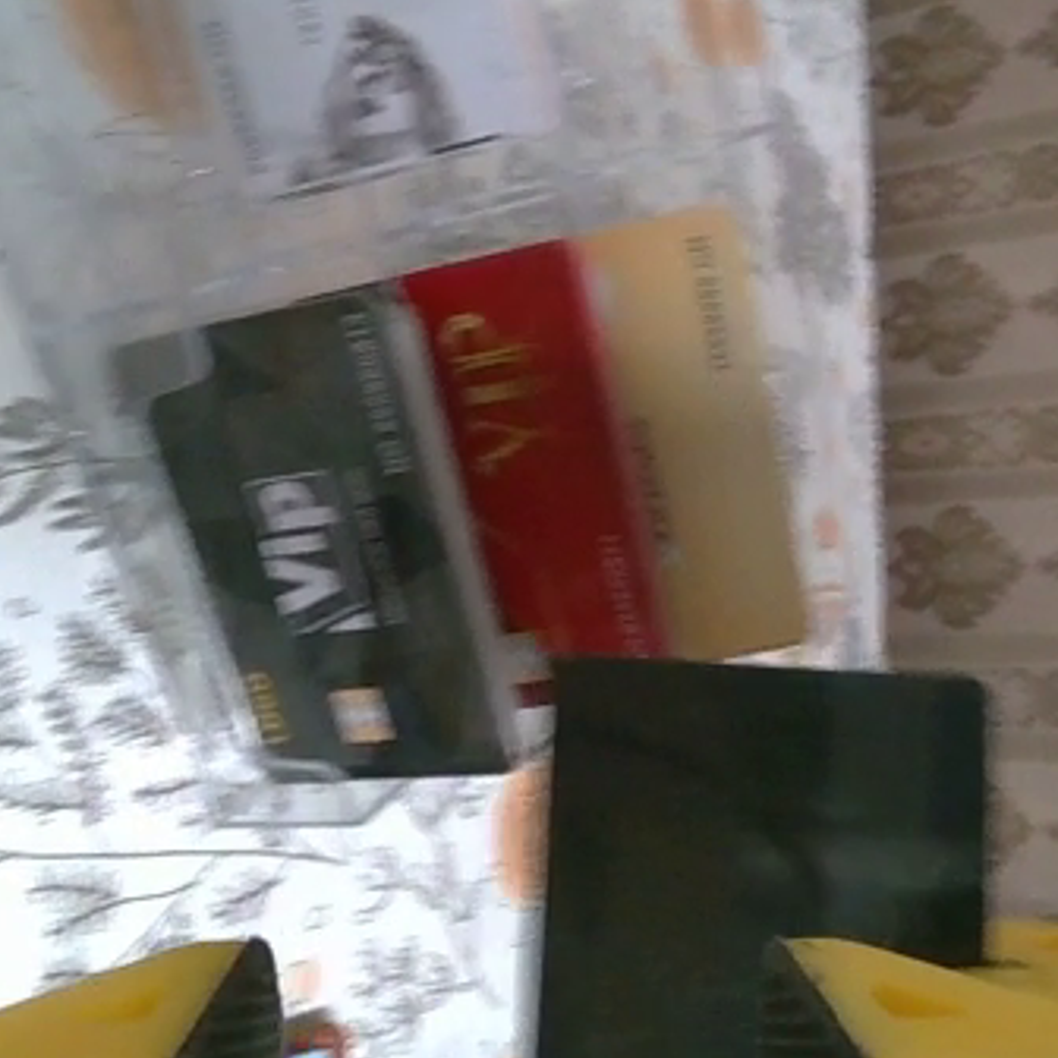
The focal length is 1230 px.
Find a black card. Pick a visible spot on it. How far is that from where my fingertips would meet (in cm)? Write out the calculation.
Where the fingertips would meet: at (519, 995), depth ≈ 9.4 cm
Black card: at (307, 448), depth ≈ 20.8 cm
Ahead = object depth − fingertip depth = 20.8 − 9.4 = 11.4 cm
Right of the fingertips ≈ -3.4 cm
Down from the fingertips ≈ -5.1 cm
Straight-line distance = √(ahead² + right² + down²) = √(11.4² + (-3.4)² + (-5.1)²) = 12.9 cm
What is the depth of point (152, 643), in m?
0.22
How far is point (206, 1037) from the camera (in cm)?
7.5
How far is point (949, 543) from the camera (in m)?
0.68
